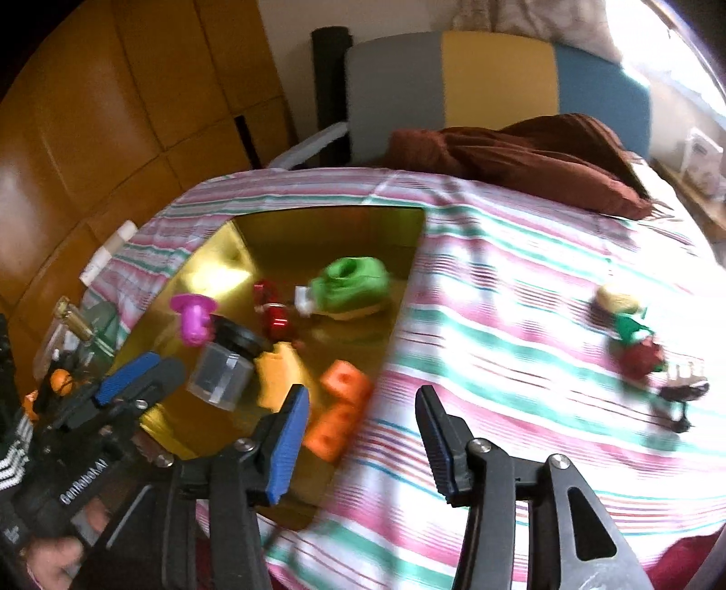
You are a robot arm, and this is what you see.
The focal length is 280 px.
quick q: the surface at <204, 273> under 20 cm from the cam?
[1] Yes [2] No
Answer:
[2] No
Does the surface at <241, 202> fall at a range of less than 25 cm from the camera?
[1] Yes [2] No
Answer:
[2] No
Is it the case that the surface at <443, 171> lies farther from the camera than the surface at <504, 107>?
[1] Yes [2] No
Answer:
[2] No
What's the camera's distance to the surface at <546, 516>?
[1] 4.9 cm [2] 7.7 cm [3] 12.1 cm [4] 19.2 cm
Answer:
[1] 4.9 cm
